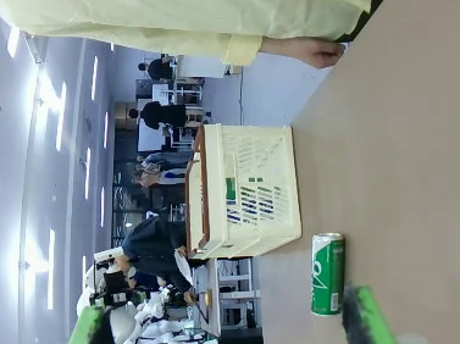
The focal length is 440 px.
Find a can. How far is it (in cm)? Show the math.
Pixel: (327, 272)
Opposite edges: (311, 274), (344, 274)
Apparent size = 344 − 311 = 33 px
Physical size ≈ 5.1 cm
Distance from the camera = focal length × physical size / apparent size = 440 × 5.1 / 33 = 68.0 cm
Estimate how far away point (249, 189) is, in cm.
82.6
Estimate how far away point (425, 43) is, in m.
0.440
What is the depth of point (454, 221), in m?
0.400
